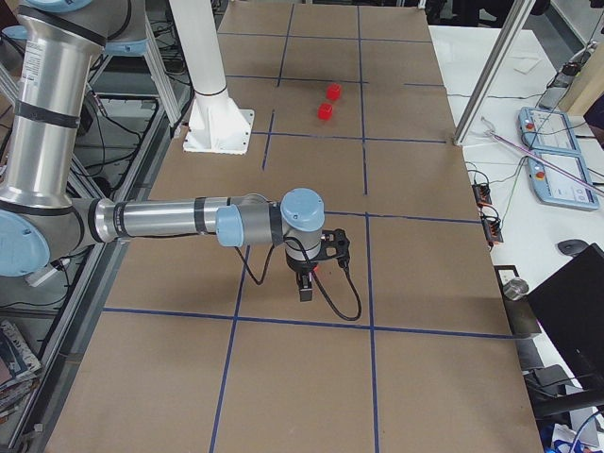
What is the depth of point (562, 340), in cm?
90.5
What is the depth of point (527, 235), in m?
1.316
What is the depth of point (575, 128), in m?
1.647
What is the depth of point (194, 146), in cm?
141.8
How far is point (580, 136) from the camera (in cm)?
163.0
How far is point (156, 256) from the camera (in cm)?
114.6
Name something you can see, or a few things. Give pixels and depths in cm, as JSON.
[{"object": "aluminium frame post", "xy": [511, 25], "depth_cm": 104.6}, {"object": "orange connector modules", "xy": [491, 225], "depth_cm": 129.3}, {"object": "reacher grabber stick", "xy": [493, 132], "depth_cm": 164.8}, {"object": "black monitor", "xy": [569, 308], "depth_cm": 85.6}, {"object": "metal cup", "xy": [513, 290], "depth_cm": 108.4}, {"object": "black computer mouse", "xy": [572, 247], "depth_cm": 125.9}]
